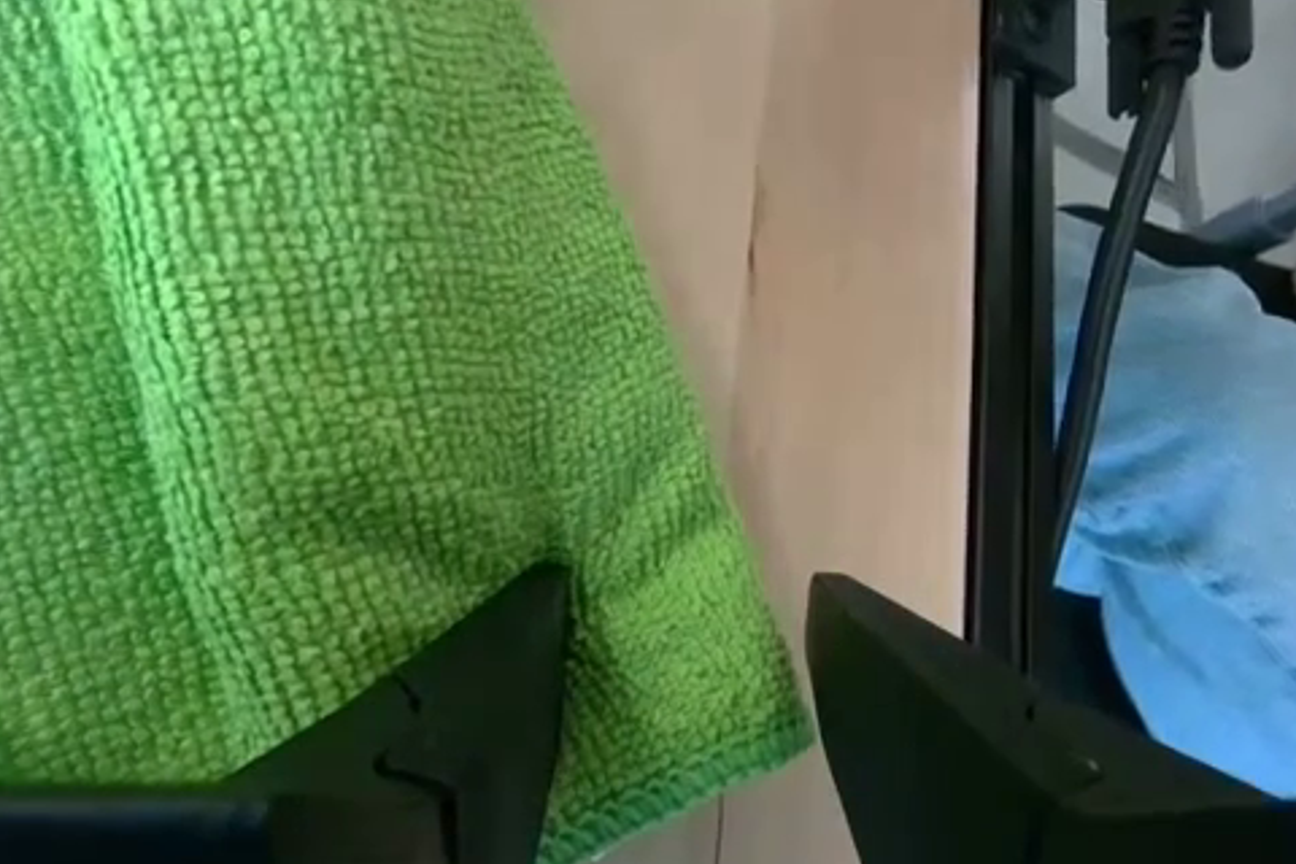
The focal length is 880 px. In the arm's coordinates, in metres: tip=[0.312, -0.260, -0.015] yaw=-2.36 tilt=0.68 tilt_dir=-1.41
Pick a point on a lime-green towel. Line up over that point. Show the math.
Lime-green towel: at (214, 371)
Spot straight below the gripper: (701, 617)
Offset right in the picture ≈ -0.057 m
Offset up in the picture ≈ 0.023 m
Picture right, in the arm's axes = (cos(yaw), sin(yaw)) = (cos(-2.36), sin(-2.36)) = (-0.710, -0.704)
Picture up, in the arm's axes = (-sin(yaw), cos(yaw)) = (0.704, -0.710)
Move = offset right × picture right + offset up × picture up = -0.057 × (-0.710, -0.704) + 0.023 × (0.704, -0.710) = (0.057, 0.024) m
New position = tip + move = (0.312, -0.260) + (0.057, 0.024) = (0.369, -0.236) m
Distance to move = √(0.057² + 0.024²) = 0.062 m
Already lined up (within 0.02 m)? 0.062 ≥ 0.02, so no
